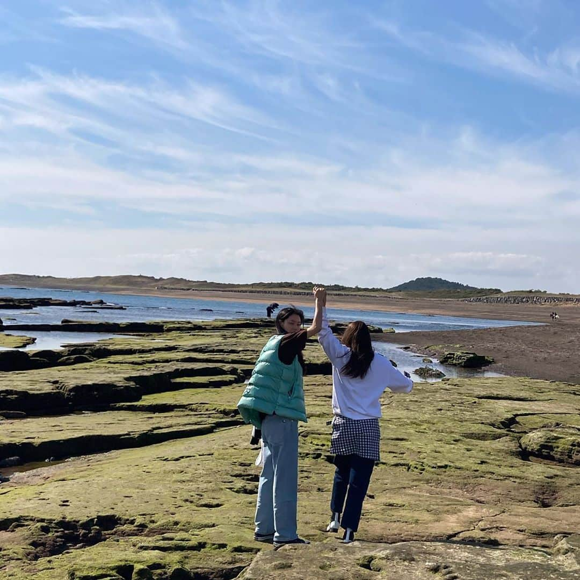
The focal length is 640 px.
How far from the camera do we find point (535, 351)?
36.6 metres

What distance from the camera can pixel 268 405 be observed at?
593cm

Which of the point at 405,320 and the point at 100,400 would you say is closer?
the point at 100,400

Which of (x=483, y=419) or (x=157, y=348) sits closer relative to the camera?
(x=483, y=419)

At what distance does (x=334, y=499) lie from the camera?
639 cm

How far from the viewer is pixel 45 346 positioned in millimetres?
31219

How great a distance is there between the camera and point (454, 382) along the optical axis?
59.7ft

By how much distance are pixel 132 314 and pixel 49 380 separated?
174 feet

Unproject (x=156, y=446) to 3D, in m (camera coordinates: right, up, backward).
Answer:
(-2.26, -2.66, -10.86)

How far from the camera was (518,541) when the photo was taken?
6332 millimetres

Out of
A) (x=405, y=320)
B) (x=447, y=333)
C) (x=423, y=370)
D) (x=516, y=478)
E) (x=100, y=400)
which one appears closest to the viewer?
(x=516, y=478)

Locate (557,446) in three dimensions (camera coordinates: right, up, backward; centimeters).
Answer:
(445, -261, -1067)

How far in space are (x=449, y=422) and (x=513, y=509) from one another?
468 cm

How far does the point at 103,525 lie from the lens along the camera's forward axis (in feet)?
21.3

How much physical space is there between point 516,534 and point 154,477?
430 cm

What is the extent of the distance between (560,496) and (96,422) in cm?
846

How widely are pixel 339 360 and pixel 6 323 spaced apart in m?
44.6

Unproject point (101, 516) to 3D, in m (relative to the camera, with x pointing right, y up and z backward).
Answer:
(-1.94, -2.33, -6.62)

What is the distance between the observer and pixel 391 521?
6.76 m

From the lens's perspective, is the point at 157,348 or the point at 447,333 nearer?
the point at 157,348

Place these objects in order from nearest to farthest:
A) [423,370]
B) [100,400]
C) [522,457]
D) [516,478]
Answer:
[516,478] → [522,457] → [100,400] → [423,370]

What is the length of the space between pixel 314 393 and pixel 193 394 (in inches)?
120

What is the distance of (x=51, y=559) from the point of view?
5.59m
